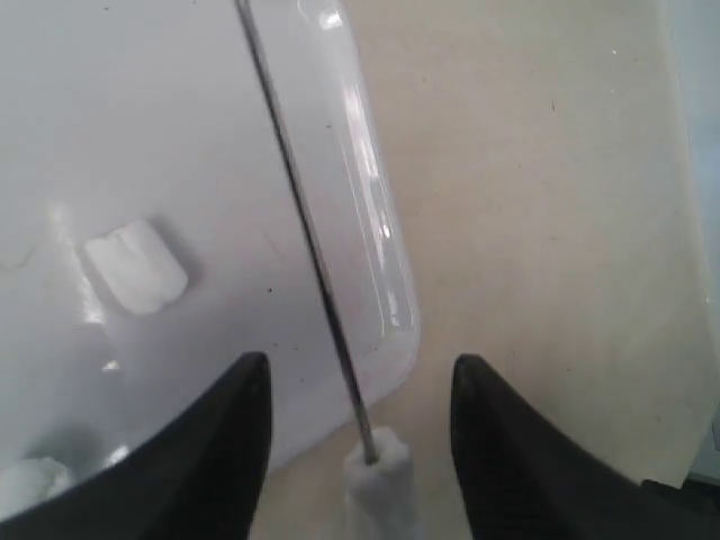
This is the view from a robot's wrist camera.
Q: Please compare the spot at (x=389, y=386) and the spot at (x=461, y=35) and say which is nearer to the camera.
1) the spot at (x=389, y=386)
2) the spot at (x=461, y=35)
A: 1
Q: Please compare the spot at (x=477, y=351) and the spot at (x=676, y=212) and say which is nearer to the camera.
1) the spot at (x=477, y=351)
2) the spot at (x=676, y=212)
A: 1
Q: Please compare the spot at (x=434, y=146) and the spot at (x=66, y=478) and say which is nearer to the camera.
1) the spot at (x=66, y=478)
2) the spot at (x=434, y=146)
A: 1
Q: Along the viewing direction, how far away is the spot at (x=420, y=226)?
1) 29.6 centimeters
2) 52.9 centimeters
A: 1
